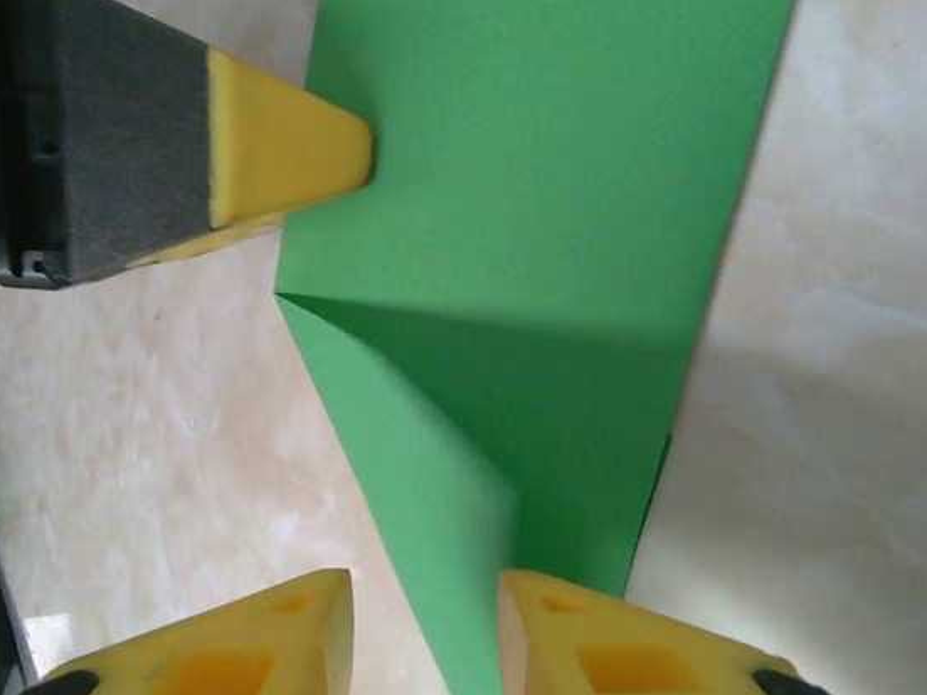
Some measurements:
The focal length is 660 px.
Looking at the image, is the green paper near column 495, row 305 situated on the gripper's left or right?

right

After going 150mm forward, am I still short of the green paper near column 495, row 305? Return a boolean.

false

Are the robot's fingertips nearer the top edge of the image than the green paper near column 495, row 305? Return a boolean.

false

